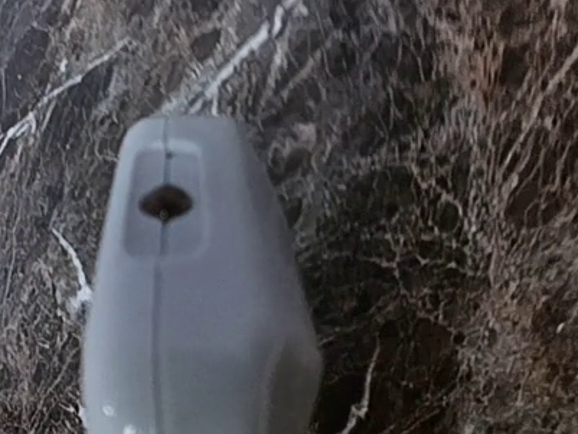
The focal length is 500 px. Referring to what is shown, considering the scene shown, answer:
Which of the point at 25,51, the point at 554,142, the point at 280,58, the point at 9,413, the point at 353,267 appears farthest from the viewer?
the point at 25,51

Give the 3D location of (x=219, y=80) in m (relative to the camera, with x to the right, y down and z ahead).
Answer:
(-0.027, -0.054, 0.189)

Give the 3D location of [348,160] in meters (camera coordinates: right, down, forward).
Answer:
(0.019, -0.017, 0.155)

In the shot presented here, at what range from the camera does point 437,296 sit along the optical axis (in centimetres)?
13.3

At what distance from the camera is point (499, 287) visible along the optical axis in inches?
4.89

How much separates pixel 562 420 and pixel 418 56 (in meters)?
0.112

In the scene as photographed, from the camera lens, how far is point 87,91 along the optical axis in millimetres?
240

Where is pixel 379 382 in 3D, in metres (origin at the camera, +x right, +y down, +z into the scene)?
(0.027, 0.048, 0.137)

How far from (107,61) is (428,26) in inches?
6.58

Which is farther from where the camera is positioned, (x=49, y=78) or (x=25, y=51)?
(x=25, y=51)

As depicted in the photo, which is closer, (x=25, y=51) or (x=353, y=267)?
(x=353, y=267)

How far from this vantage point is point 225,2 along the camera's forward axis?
0.195 metres

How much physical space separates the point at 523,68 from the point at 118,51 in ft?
0.626

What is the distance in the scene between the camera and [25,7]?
1.030ft

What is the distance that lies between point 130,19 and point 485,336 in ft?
0.713

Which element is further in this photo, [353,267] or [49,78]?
[49,78]

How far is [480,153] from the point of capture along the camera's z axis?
0.434ft

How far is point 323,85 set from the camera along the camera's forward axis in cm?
16.3

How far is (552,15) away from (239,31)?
0.118 metres

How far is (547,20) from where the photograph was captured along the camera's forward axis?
0.410 feet

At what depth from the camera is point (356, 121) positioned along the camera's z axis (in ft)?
0.508

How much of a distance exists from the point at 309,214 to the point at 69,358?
0.140 metres

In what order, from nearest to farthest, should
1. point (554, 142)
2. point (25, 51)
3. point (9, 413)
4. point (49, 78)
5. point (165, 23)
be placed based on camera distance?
point (554, 142)
point (165, 23)
point (9, 413)
point (49, 78)
point (25, 51)
